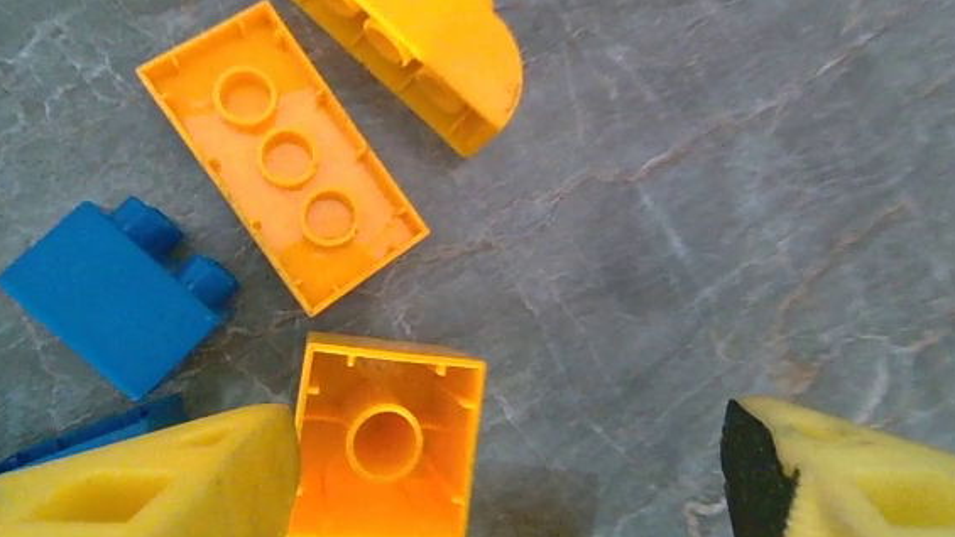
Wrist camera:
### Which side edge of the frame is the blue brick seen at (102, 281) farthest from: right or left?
right

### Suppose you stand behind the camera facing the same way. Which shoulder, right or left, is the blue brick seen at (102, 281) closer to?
left

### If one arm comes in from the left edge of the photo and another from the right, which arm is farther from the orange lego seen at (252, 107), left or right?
right

